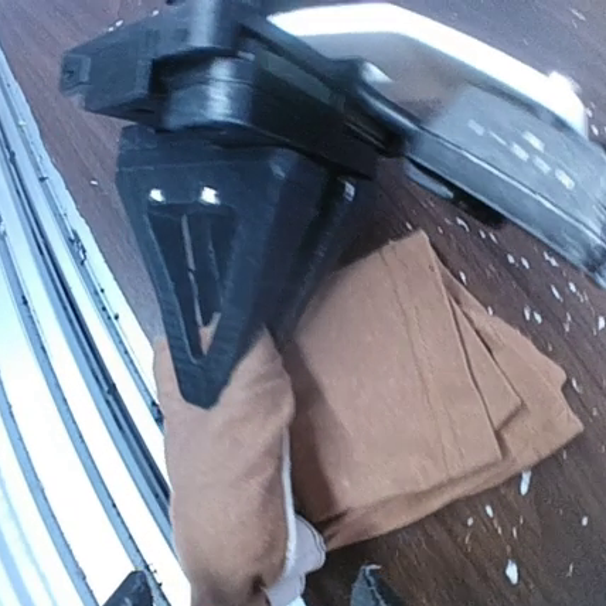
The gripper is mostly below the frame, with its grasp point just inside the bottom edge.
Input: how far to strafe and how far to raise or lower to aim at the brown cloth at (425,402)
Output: right by 56 millimeters; up by 9 millimeters
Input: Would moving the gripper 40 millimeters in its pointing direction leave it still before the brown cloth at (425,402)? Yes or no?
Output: yes
